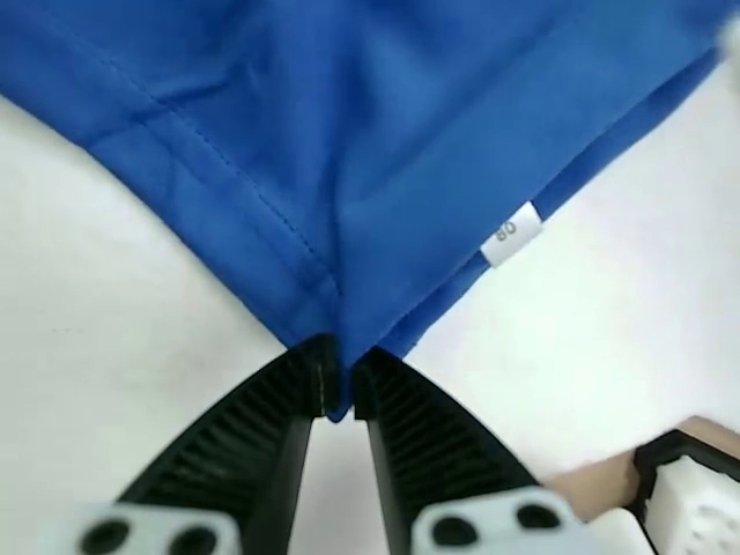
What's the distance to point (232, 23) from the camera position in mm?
122 mm.
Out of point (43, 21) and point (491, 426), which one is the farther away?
Point (491, 426).
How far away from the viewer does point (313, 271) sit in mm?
136 mm.
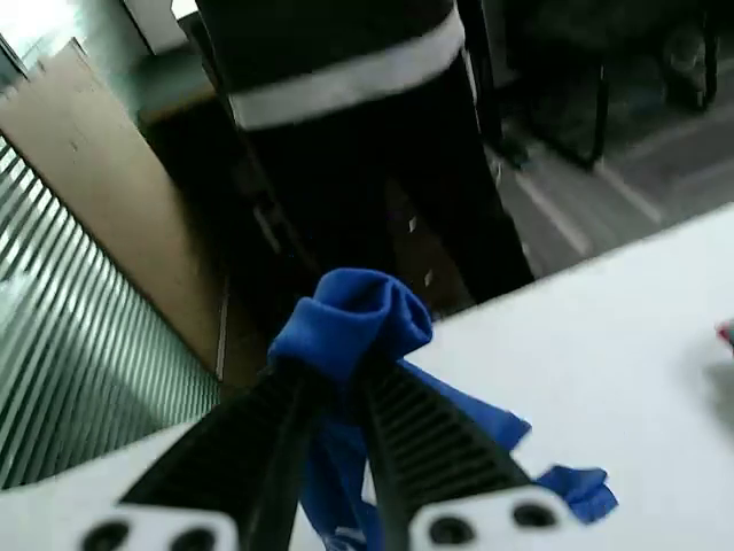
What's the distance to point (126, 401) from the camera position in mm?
1093 mm.
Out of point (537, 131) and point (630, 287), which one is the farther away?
Point (537, 131).
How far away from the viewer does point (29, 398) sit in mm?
845 mm.
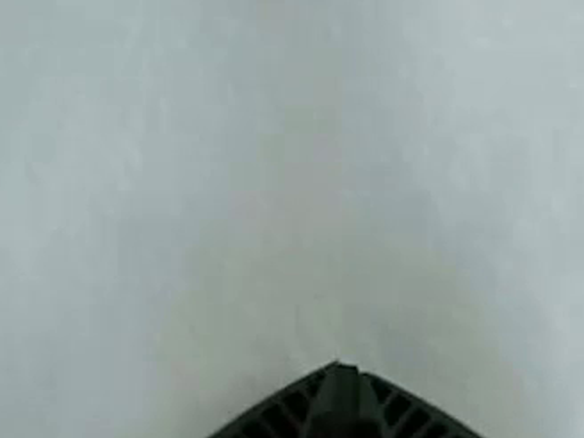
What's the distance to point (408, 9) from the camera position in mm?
156 mm.
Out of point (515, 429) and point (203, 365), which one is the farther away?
Point (203, 365).
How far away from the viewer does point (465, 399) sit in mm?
138 mm.
